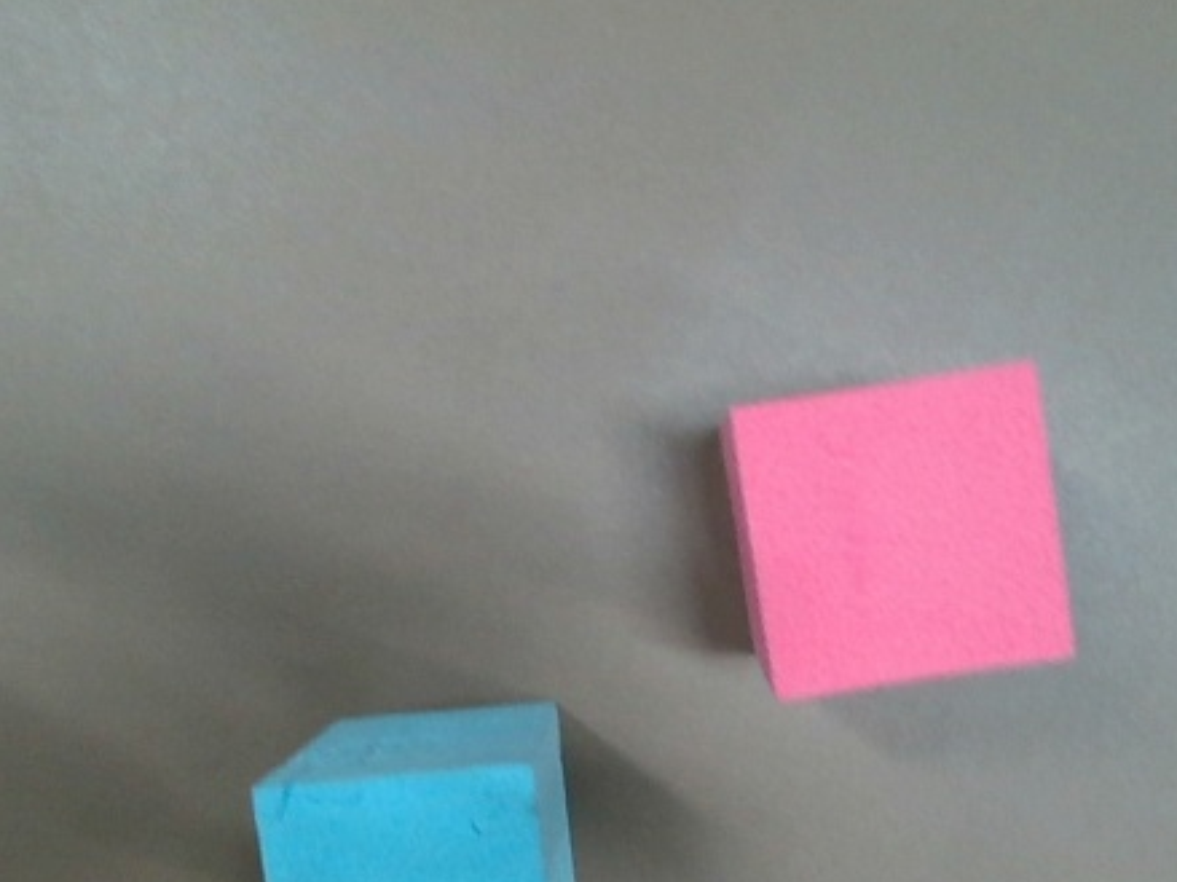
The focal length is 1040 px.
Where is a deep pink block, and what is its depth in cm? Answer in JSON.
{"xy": [894, 502], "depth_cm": 20.6}
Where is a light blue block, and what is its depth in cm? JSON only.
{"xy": [416, 851], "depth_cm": 21.5}
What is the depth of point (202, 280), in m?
0.262
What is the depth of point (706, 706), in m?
0.264
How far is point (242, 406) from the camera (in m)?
0.265
